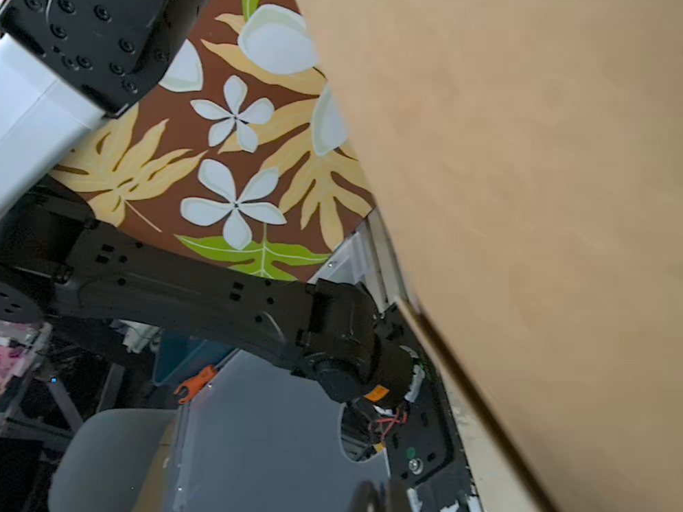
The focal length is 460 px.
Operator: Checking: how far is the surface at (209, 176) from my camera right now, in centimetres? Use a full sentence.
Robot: The surface at (209, 176) appears at a camera distance of 66.6 centimetres.
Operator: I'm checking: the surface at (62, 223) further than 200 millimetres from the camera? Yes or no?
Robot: Yes
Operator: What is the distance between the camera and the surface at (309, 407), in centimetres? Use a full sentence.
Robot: The range from the camera to the surface at (309, 407) is 62.3 centimetres.
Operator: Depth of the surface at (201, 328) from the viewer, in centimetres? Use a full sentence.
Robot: The range from the camera to the surface at (201, 328) is 40.0 centimetres.
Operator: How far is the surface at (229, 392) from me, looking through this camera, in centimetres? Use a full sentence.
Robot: Seen from the camera, the surface at (229, 392) lies at a depth of 83.1 centimetres.
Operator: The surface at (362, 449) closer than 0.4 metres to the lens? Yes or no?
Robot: No
